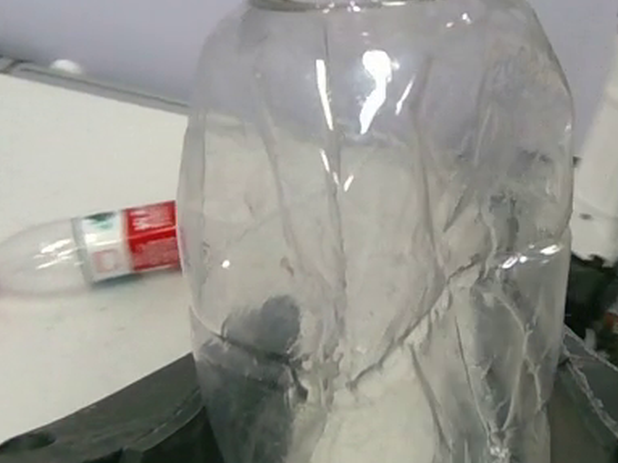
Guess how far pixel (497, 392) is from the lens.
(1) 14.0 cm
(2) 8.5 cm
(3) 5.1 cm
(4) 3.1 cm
(2)

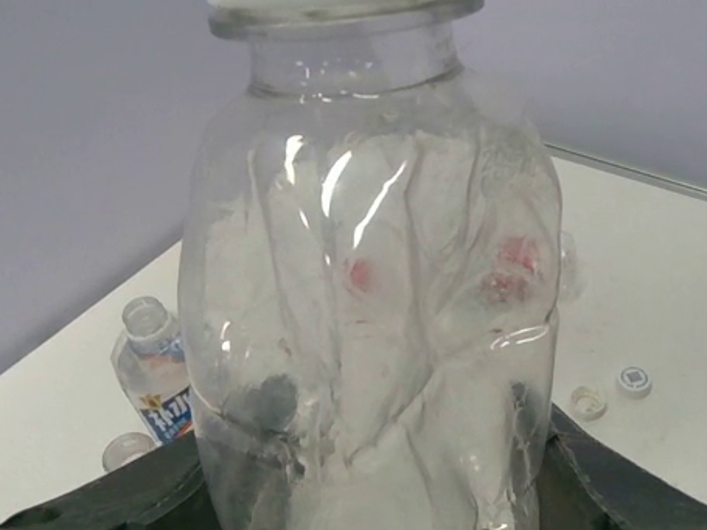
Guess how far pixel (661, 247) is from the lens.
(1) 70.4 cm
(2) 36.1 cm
(1)

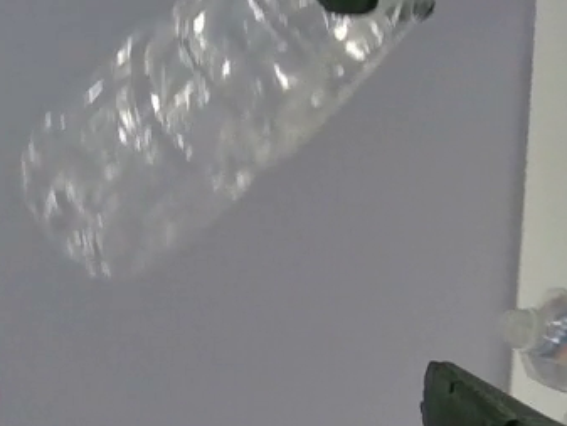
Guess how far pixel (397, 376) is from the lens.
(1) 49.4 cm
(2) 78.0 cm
(2)

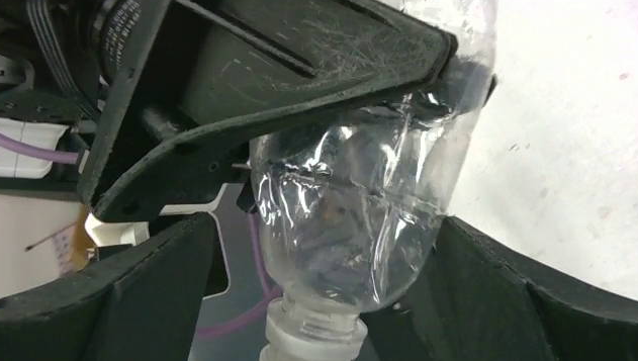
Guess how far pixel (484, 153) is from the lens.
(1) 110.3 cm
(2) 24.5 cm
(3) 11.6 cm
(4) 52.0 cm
(4)

